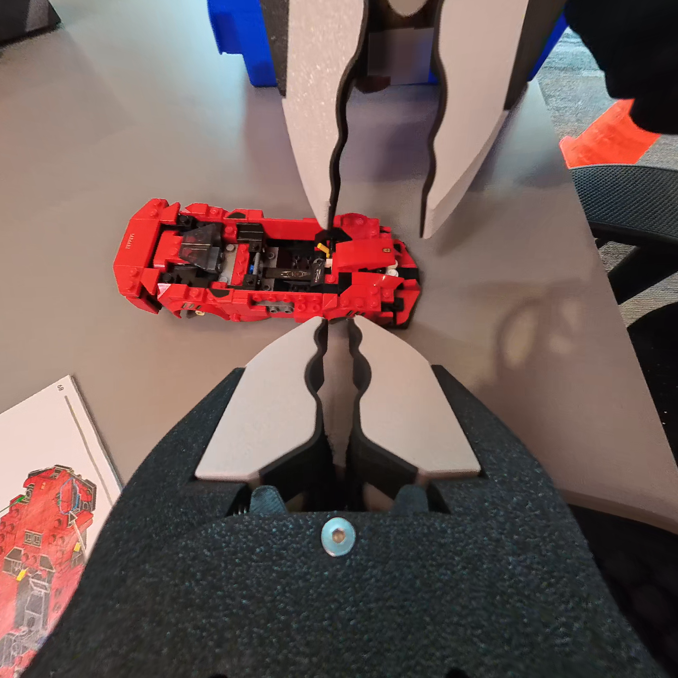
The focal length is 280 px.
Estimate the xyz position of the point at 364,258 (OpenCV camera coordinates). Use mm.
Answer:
(15, -46, 161)

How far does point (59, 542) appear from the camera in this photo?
13.3 cm

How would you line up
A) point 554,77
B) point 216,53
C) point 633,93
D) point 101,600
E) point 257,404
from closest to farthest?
point 101,600, point 257,404, point 633,93, point 216,53, point 554,77

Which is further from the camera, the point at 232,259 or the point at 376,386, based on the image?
the point at 232,259

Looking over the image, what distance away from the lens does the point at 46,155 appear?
222 mm

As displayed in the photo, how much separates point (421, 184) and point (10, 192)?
1.002 feet

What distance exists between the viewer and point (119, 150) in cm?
22.7

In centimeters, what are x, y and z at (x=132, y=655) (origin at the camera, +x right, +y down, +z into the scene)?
(-2.8, 4.2, 3.8)

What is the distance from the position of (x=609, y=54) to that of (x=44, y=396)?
395mm

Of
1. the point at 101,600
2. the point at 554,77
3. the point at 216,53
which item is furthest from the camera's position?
the point at 554,77

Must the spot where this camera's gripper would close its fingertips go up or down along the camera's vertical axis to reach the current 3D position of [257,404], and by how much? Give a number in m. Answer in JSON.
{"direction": "down", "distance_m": 0.028}

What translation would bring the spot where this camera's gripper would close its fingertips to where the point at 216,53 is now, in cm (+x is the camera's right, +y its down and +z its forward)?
(-12.0, -27.0, 13.3)

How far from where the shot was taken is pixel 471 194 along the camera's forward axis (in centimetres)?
22.0

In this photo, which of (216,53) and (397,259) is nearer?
(397,259)

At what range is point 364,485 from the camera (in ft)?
0.479

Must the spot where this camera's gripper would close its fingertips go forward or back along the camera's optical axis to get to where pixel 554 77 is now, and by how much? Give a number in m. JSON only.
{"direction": "forward", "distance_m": 1.298}

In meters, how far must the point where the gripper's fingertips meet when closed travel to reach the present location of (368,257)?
0.045

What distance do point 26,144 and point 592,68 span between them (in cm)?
236.6

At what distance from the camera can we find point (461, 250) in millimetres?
201

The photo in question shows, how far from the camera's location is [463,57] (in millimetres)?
98

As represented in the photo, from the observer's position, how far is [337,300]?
154mm

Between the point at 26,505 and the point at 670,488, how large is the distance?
12.80 inches

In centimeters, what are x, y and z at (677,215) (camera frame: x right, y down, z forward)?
(30.8, -11.2, 25.9)

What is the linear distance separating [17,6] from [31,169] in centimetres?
18.8

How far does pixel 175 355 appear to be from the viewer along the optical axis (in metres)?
0.168

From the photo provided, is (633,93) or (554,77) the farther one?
(554,77)
